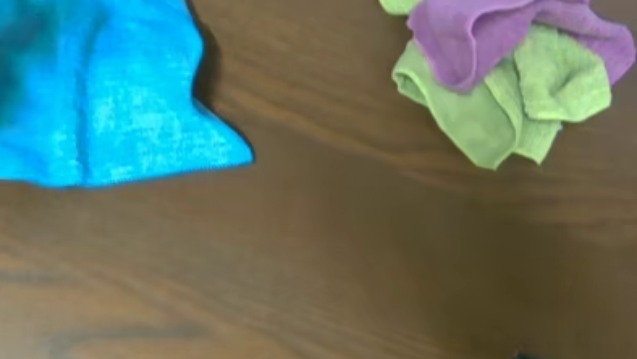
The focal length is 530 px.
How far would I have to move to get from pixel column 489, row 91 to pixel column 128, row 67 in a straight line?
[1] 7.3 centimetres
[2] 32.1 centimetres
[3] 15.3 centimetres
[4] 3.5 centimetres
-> [2] 32.1 centimetres
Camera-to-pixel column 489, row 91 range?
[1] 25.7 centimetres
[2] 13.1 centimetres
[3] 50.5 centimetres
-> [3] 50.5 centimetres
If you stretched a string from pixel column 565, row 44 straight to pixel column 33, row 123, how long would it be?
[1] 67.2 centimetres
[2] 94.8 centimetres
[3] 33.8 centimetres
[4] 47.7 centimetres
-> [4] 47.7 centimetres
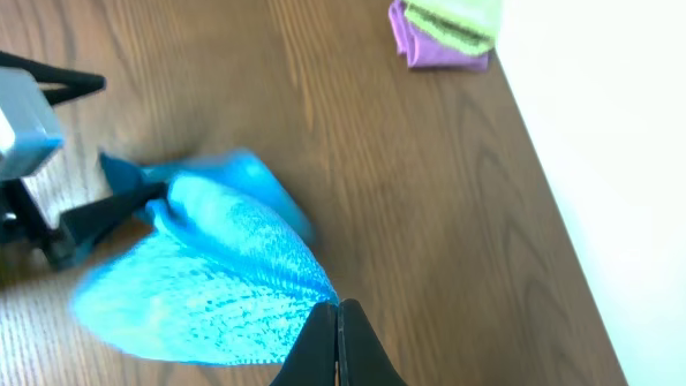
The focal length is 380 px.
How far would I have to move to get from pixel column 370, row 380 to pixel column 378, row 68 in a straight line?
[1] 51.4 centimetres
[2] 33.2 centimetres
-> [1] 51.4 centimetres
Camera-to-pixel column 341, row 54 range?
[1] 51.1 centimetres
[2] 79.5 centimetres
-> [1] 51.1 centimetres
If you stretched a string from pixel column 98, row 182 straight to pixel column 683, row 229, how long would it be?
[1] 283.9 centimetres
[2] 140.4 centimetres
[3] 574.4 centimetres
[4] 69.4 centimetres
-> [4] 69.4 centimetres
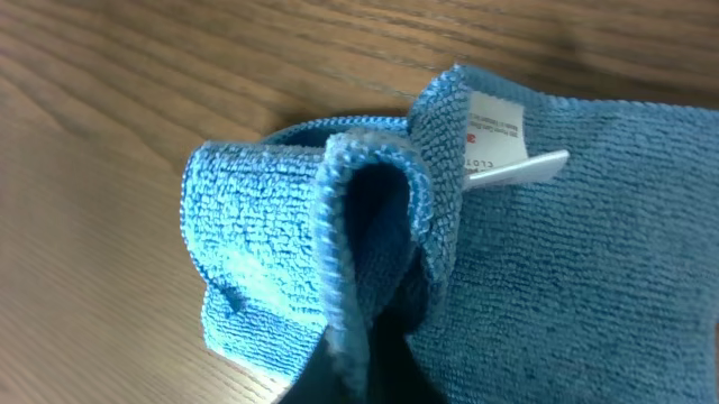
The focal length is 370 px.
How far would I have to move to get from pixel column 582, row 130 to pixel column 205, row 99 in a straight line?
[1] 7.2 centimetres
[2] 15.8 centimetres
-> [2] 15.8 centimetres
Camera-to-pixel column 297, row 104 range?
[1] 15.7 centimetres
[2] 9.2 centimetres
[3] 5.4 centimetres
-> [1] 15.7 centimetres
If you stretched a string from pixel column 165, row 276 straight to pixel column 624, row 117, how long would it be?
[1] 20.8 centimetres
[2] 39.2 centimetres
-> [1] 20.8 centimetres
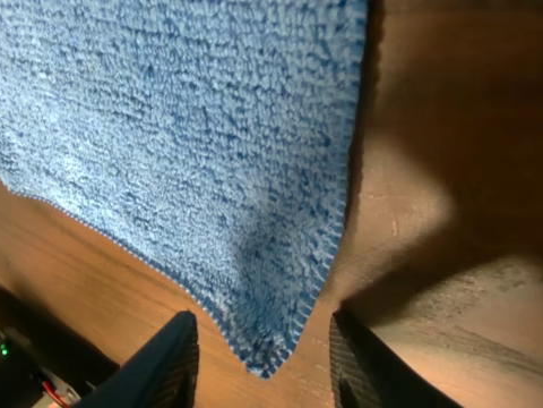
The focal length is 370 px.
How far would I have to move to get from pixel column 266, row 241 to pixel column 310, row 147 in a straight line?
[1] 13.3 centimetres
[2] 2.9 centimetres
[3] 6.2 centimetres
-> [2] 2.9 centimetres
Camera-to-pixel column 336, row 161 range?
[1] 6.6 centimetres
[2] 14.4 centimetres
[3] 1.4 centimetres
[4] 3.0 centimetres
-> [1] 6.6 centimetres
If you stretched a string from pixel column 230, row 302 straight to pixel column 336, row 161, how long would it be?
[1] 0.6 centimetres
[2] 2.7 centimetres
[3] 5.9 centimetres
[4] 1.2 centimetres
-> [3] 5.9 centimetres
